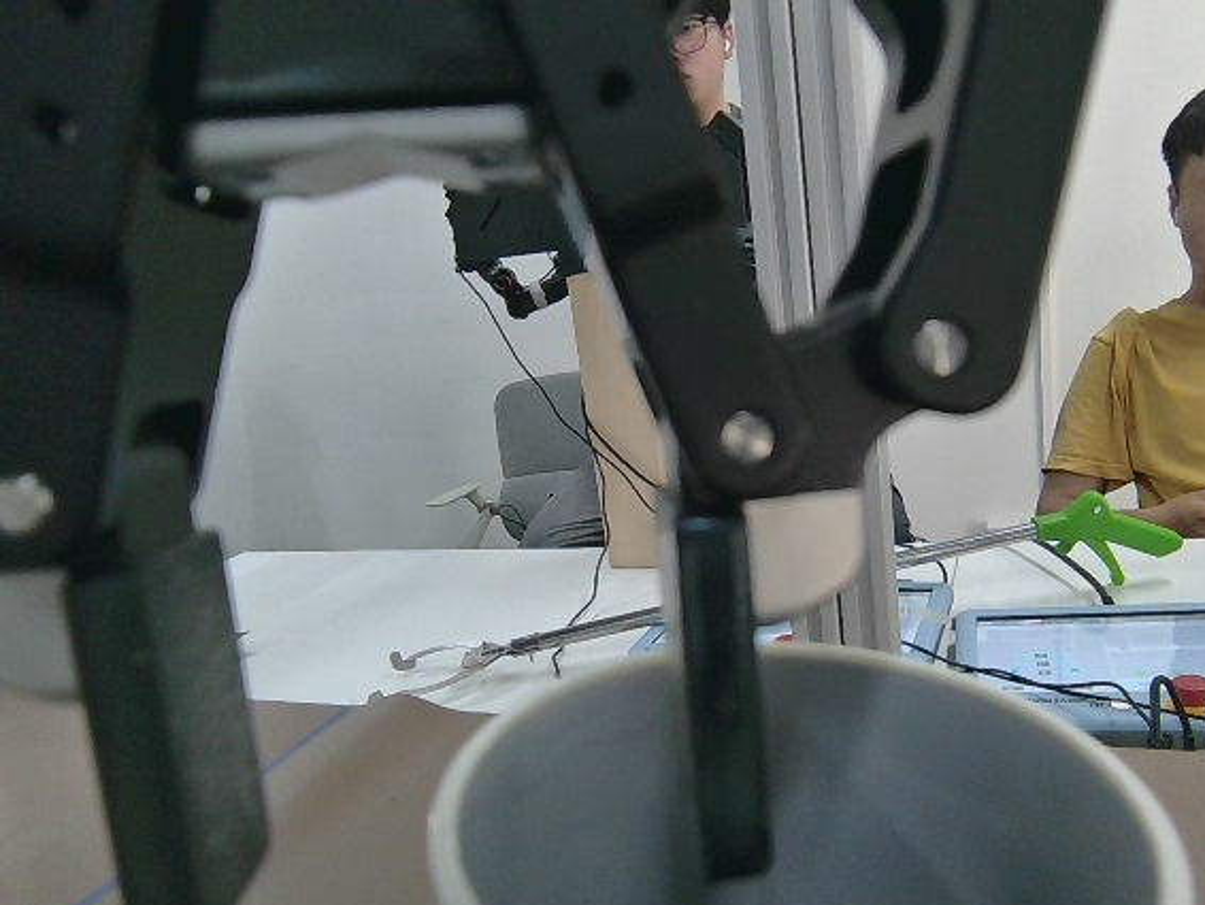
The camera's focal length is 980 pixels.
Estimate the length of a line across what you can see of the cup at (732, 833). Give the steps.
True size ≈ 8.3 cm
Opposite edges: (428, 833), (1174, 833)
Size in the image = 1174 - 428 = 746 px
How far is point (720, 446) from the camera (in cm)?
9.6
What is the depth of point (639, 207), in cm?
8.8
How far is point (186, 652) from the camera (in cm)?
9.8
